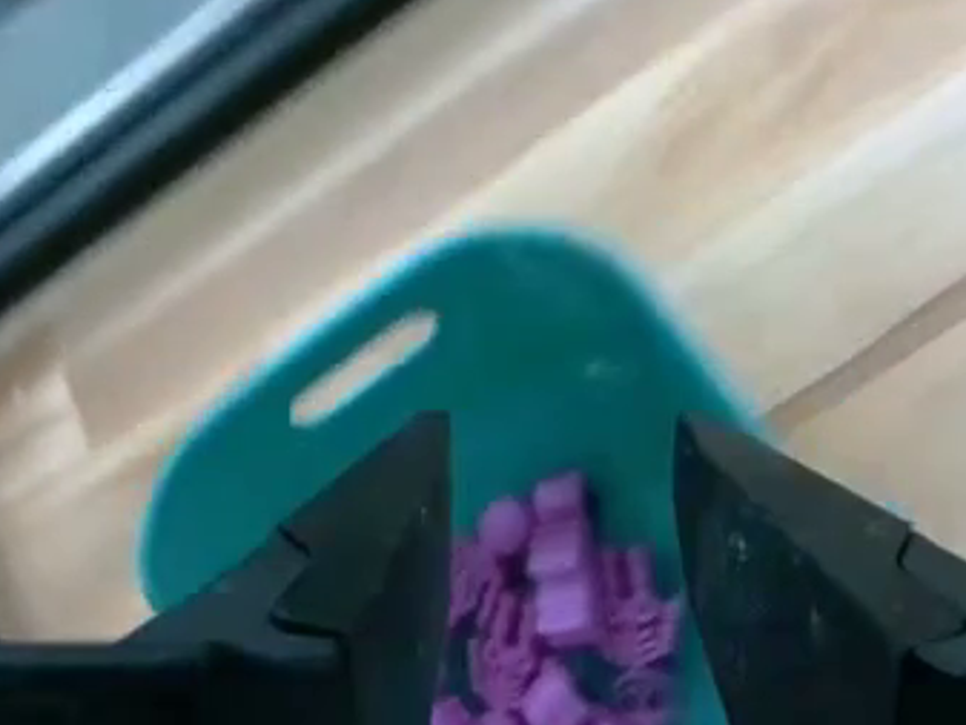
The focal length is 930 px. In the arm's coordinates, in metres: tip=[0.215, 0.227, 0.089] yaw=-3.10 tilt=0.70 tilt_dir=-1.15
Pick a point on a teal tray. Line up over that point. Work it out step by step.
Teal tray: pixel (503, 385)
Going straight down, the gripper lands at: (667, 505)
Gap right in the image ≈ -0.031 m
Gap up in the image ≈ 0.025 m
Image right, in the arm's axes = (cos(yaw), sin(yaw)) = (cos(-3.10), sin(-3.10)) = (-0.999, -0.042)
Image up, in the arm's axes = (-sin(yaw), cos(yaw)) = (0.042, -0.999)
Move = gap right · image right + gap up · image up = -0.031 · (-0.999, -0.042) + 0.025 · (0.042, -0.999) = (0.032, -0.024) m
Target = tip + move = (0.215, 0.227) + (0.032, -0.024) = (0.247, 0.203) m
Length of the move = √(0.032² + (-0.024)²) = 0.040 m
Lined up before moving (within 0.02 m)? 0.040 ≥ 0.02, so no
